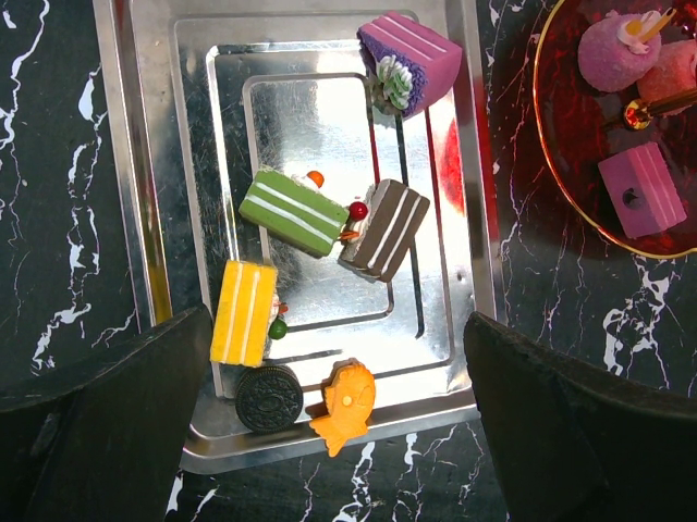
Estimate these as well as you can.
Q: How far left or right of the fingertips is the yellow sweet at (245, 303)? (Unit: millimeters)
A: left: 58
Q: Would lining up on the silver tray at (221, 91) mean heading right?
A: No.
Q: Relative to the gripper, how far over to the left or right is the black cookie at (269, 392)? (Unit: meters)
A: left: 0.046
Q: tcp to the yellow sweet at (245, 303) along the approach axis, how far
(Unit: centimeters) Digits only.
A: 7.0
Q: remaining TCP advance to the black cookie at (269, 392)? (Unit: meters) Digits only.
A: 0.036
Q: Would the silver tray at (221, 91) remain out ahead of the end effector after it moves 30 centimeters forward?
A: No.
